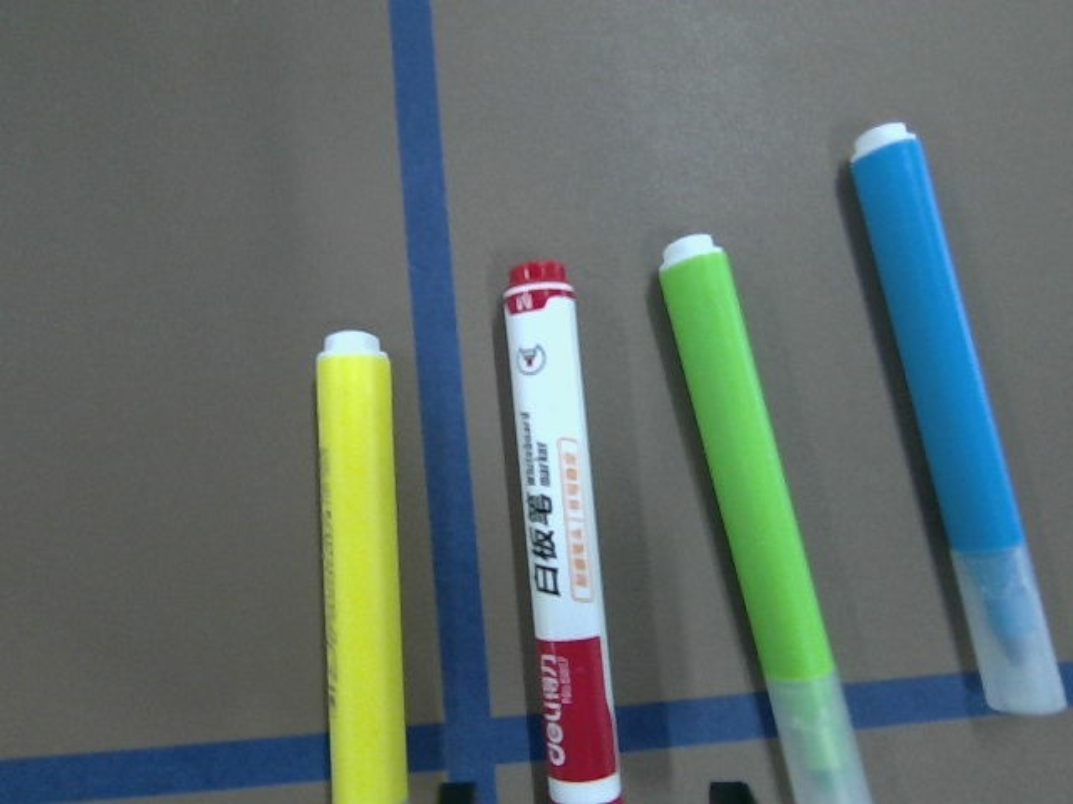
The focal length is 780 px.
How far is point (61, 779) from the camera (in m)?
0.17
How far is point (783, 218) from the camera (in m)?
0.19
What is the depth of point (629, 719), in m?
0.17
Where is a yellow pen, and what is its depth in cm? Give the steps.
Pixel: (362, 568)
Opposite edges: (323, 569), (398, 566)
Apparent size = sqrt((398 - 323)**2 + (569 - 566)**2) = 75 px
Actual size ~ 1.5 cm
Distance from the camera = focal length * actual size / apparent size = 780 * 1.5 / 75 = 15.6 cm
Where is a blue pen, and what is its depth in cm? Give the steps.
Pixel: (941, 367)
Opposite edges: (880, 127), (1030, 714)
Apparent size = sqrt((1030 - 880)**2 + (714 - 127)**2) = 606 px
Actual size ~ 13.4 cm
Distance from the camera = focal length * actual size / apparent size = 780 * 13.4 / 606 = 17.2 cm
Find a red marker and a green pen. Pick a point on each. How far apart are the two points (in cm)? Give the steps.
Red marker: pixel (555, 555), depth ~ 16.2 cm
Green pen: pixel (743, 486), depth ~ 16.7 cm
Offset across the image ~ 4.3 cm
Depth offset = 16.7 - 16.2 = 0.5 cm
Straight-line distance = sqrt(offset across the image**2 + depth offset**2) = sqrt(4.3**2 + 0.5**2) = 4.3 cm
